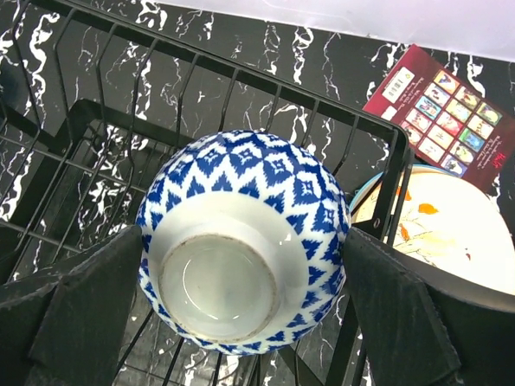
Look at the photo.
[request] Cutting the print down the middle and keeping only the left piece, would you still have most of the cream orange-patterned plate at 453,229?
[reply] no
[request] As a diptych made by cutting this image in two, which panel shows the part of the cream orange-patterned plate at 453,229, left or right?
[reply] right
